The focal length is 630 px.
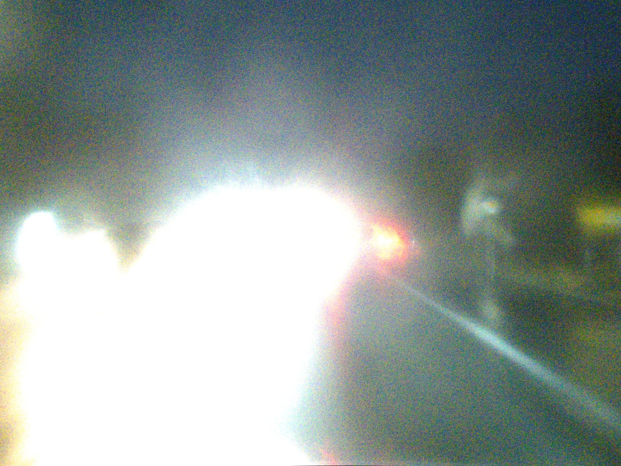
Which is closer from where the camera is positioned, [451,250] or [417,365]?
[417,365]

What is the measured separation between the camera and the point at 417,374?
22.3 feet

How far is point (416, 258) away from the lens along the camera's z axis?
178ft

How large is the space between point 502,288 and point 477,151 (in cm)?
571

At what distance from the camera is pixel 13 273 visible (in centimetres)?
2033

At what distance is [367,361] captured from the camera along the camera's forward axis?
7.50 metres

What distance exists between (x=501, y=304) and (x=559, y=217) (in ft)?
29.5

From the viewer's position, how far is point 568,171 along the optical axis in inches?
714

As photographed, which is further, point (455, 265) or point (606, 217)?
point (455, 265)

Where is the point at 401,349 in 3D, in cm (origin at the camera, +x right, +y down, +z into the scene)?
(117, 141, 797)

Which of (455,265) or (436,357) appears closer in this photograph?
(436,357)

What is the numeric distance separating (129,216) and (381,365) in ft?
20.3

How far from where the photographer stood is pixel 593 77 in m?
17.7

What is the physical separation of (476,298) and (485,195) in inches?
168

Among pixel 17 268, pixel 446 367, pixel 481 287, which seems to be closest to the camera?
pixel 446 367

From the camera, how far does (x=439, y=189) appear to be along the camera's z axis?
27.3m

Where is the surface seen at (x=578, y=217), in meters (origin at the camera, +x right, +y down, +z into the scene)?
(7.88, -0.43, 18.12)

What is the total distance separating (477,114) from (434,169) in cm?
284

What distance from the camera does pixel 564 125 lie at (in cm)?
1831

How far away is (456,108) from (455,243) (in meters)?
5.54

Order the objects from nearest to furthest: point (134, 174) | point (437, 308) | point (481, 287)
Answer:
1. point (134, 174)
2. point (437, 308)
3. point (481, 287)

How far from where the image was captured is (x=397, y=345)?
8.51 m

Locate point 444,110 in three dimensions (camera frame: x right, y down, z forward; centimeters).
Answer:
(576, -501, 2675)
